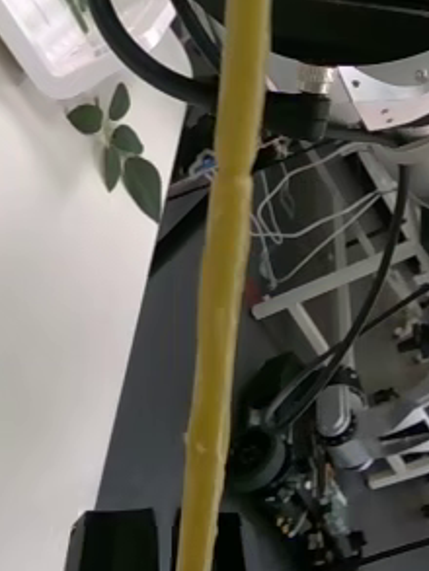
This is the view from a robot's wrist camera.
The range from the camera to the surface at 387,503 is 3.57 m.
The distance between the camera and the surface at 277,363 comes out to 2.74 m.
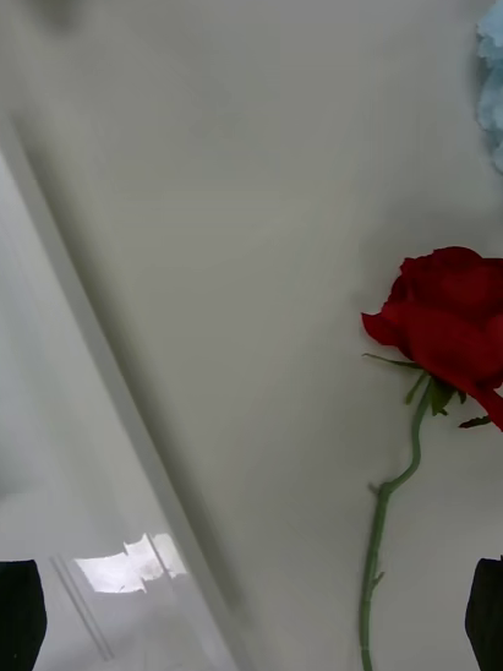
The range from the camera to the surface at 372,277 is 0.27 m.
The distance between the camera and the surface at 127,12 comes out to 0.23 m.
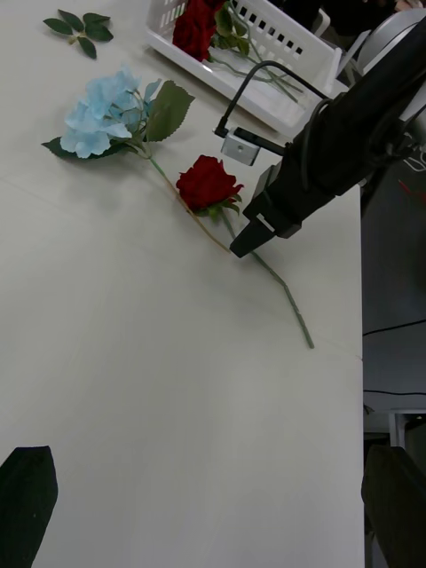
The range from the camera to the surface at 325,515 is 0.36 m.
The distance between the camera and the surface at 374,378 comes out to 1.55 m.
